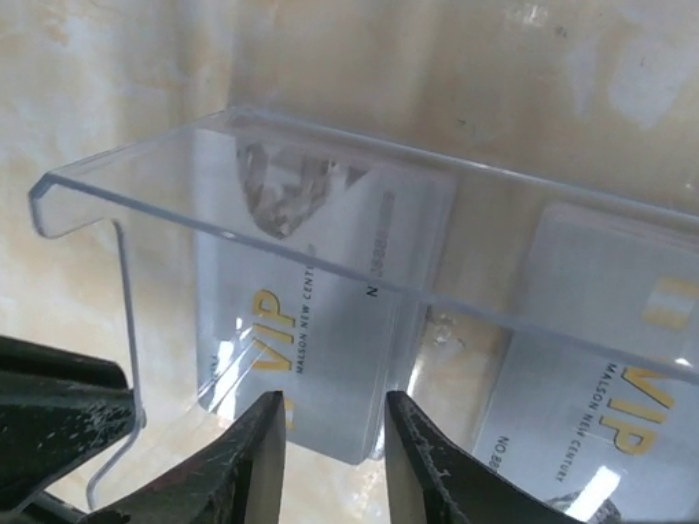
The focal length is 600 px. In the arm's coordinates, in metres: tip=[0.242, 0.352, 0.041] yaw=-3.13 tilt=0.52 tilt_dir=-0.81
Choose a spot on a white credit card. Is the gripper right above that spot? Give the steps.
White credit card: at (308, 332)
Going straight down, the gripper lands at: (352, 376)
Offset right in the image ~ -0.011 m
Offset up in the image ~ 0.012 m
Image right, in the arm's axes = (cos(yaw), sin(yaw)) = (cos(-3.13), sin(-3.13)) = (-1.000, -0.012)
Image up, in the arm's axes = (-sin(yaw), cos(yaw)) = (0.012, -1.000)
Move = offset right * image right + offset up * image up = -0.011 * (-1.000, -0.012) + 0.012 * (0.012, -1.000) = (0.011, -0.012) m
New position = tip + move = (0.242, 0.352) + (0.011, -0.012) = (0.253, 0.340) m
Distance to move = sqrt(0.011**2 + (-0.012)**2) = 0.016 m
Lined up (within 0.02 m)? 0.016 < 0.02, so yes
